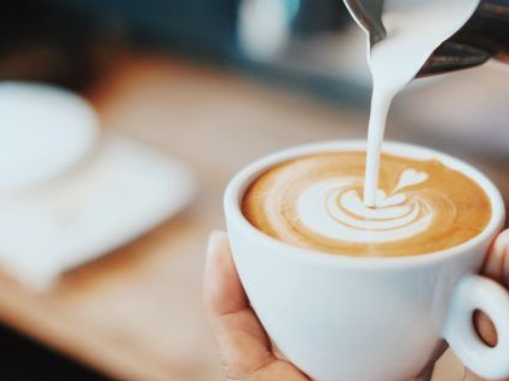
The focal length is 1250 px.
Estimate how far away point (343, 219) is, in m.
0.42
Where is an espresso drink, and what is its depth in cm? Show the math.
Position in the image: (357, 225)
Edge pixels: (243, 201), (490, 211)
Size in the image = √((490 − 243)² + (211 − 201)²) = 247 px
True size ≈ 8.6 cm
Depth = focal length × true size / size in the image = 1250 × 8.6 / 247 = 43.5 cm
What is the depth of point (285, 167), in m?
0.46
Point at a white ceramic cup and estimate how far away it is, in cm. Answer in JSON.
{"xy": [375, 300], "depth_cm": 38.9}
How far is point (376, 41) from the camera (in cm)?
43.5
